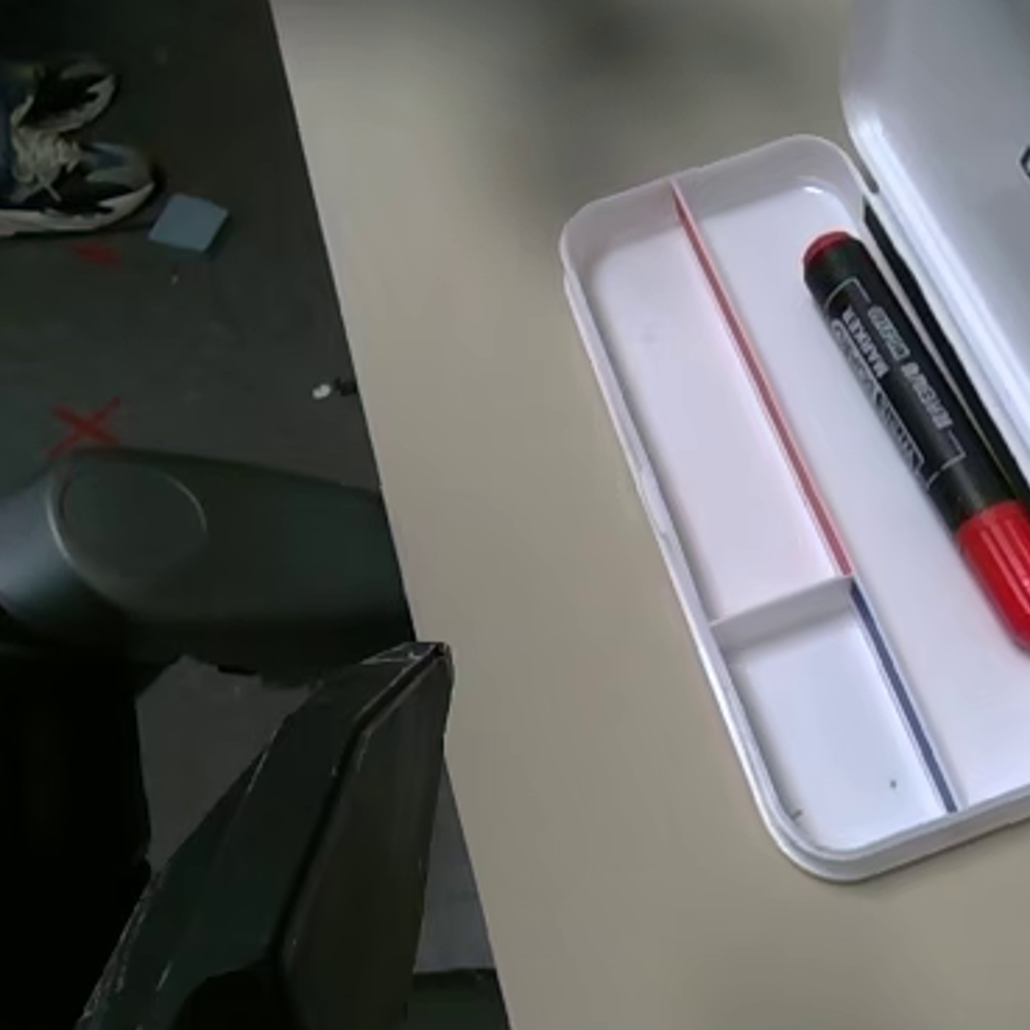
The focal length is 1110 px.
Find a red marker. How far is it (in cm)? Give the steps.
Position in the image: (992, 528)
Opposite edges: (907, 460), (969, 422)
Span in pixels = sqrt((969 - 907)^2 + (460 - 422)^2) = 73 px
True span ≈ 1.7 cm
Distance from the camera = focal length * true span / span in pixels = 1110 * 1.7 / 73 = 25.8 cm
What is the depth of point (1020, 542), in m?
0.252
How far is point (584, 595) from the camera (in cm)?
27.5
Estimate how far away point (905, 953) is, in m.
0.231
